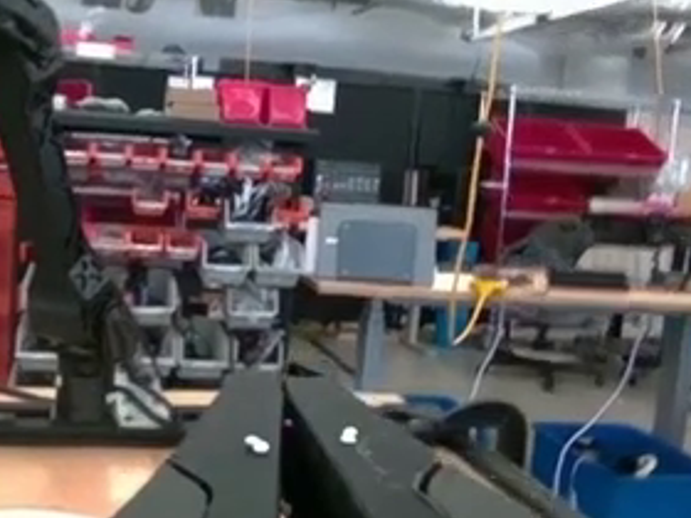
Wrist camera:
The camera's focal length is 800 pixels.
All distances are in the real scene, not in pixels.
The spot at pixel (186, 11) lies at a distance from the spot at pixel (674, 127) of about 292.2 cm.
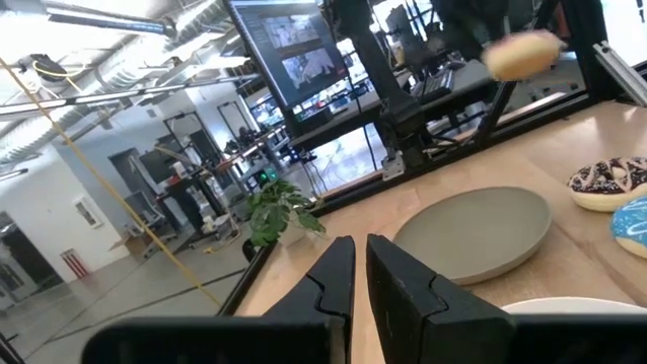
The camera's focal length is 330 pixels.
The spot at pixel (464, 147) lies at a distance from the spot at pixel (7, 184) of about 554.1 cm.
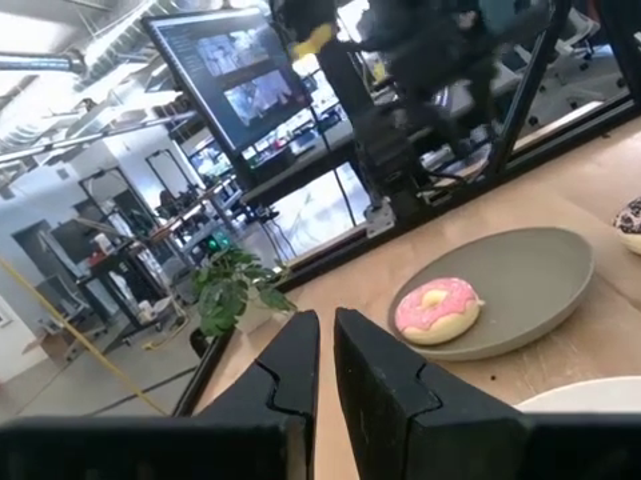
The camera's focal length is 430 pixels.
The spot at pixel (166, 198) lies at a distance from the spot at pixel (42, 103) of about 143.8 cm.
